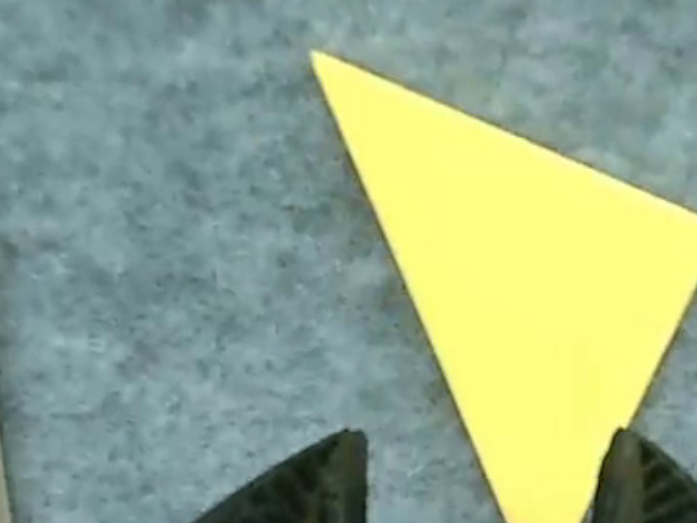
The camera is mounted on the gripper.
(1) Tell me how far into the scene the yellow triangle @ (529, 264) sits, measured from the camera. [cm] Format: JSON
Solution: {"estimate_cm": 13.6}
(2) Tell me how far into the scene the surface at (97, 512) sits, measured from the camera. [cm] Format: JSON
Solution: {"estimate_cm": 15.7}
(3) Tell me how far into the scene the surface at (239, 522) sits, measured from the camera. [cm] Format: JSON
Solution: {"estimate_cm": 10.3}
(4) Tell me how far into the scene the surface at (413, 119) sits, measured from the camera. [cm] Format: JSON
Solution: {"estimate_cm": 13.5}
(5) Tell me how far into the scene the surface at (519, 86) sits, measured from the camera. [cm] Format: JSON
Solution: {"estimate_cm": 13.7}
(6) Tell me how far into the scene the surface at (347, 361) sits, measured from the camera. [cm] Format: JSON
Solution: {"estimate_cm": 14.7}
